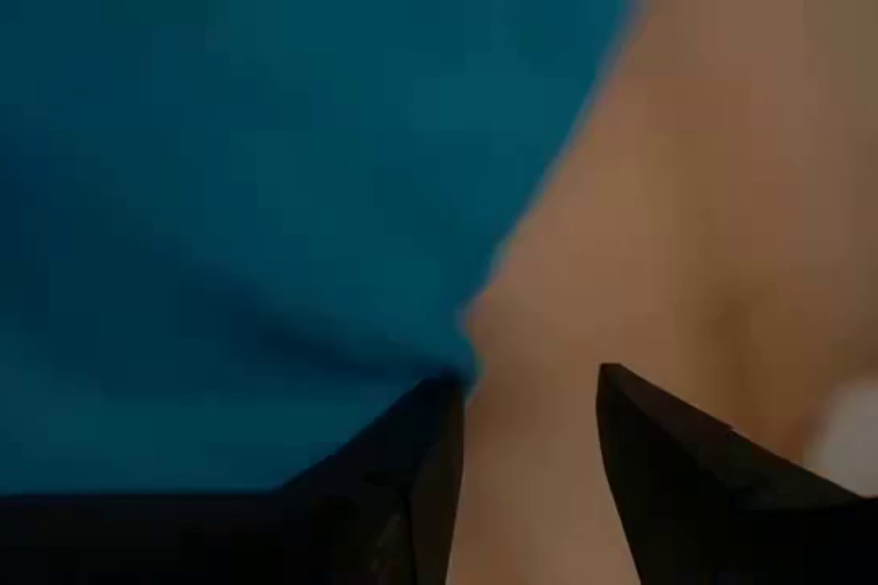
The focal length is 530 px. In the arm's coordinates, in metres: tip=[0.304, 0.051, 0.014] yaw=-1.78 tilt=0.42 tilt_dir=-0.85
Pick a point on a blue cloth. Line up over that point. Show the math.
Blue cloth: at (260, 161)
Where the gripper would land: (515, 374)
Error right in the image ≈ -0.057 m
Error up in the image ≈ 0.048 m
Image right, in the arm's axes = (cos(yaw), sin(yaw)) = (cos(-1.78), sin(-1.78)) = (-0.208, -0.978)
Image up, in the arm's axes = (-sin(yaw), cos(yaw)) = (0.978, -0.208)
Move = error right * image right + error up * image up = -0.057 * (-0.208, -0.978) + 0.048 * (0.978, -0.208) = (0.059, 0.046) m
Target = tip + move = (0.304, 0.051) + (0.059, 0.046) = (0.363, 0.097) m
Length of the move = sqrt(0.059^2 + 0.046^2) = 0.075 m
Lined up to begin with (within 0.02 m)? 0.075 >= 0.02, so no
